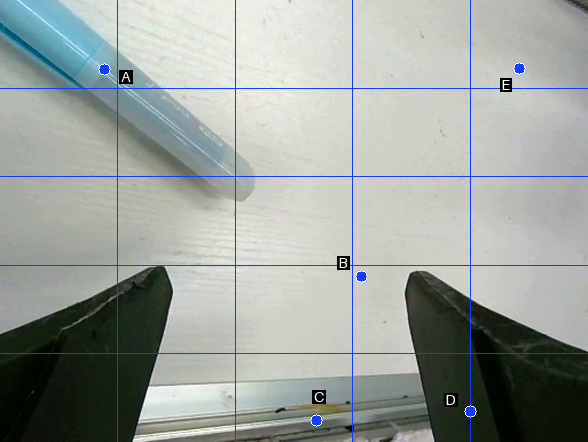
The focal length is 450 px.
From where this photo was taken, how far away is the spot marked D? 0.090 meters
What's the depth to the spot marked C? 0.278 meters
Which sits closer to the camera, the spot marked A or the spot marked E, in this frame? The spot marked A
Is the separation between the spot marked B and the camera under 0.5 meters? Yes
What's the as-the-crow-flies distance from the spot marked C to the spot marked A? 0.229 meters
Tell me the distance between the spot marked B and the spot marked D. 0.169 meters
